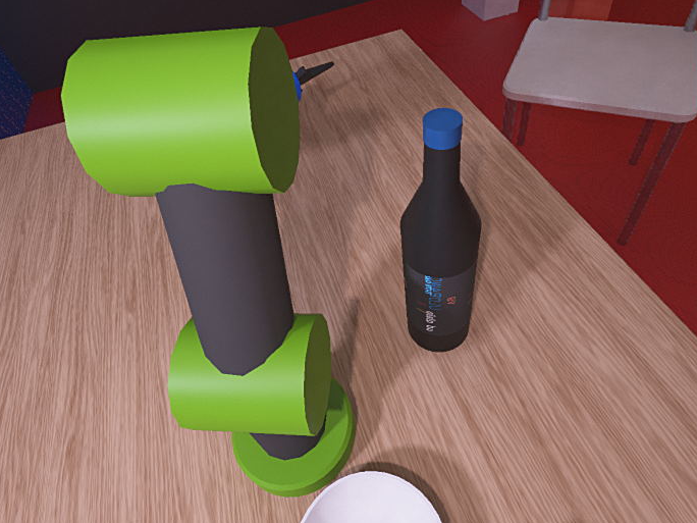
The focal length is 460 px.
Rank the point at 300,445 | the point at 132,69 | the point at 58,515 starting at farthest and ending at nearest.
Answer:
the point at 58,515, the point at 300,445, the point at 132,69

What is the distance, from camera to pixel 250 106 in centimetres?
23.7

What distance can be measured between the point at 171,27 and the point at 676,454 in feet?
8.956

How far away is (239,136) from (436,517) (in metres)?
0.366

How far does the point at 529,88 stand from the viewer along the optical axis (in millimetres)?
1124

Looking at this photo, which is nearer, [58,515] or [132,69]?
[132,69]

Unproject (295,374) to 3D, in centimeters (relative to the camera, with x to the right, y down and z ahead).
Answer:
(-3.9, 8.3, 34.2)

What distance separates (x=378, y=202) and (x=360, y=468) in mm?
392

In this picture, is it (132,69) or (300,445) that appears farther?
(300,445)

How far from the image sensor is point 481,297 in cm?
59.2

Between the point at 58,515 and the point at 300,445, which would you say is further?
the point at 58,515

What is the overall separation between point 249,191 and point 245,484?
13.70 inches

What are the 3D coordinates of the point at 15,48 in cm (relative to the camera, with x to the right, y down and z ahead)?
(-161.9, -103.9, 227.0)

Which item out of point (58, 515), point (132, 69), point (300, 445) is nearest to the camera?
point (132, 69)

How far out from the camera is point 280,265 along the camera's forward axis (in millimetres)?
336

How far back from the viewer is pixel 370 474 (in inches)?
17.50

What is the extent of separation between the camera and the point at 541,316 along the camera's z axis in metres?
0.563

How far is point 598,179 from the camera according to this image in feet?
4.999

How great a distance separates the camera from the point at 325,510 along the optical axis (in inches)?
17.55

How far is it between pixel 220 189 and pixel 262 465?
0.310 m

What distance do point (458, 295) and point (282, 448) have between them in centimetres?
22.3

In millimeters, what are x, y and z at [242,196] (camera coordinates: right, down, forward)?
(-66, -41, 289)

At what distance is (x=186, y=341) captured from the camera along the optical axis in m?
0.368
